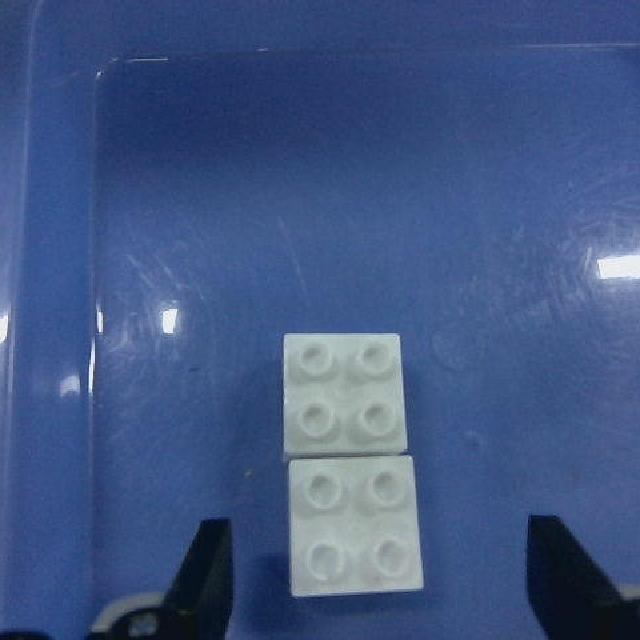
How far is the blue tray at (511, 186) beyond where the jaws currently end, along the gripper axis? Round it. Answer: 6cm
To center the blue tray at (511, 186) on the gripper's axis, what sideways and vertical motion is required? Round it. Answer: 5cm to the right, 10cm up
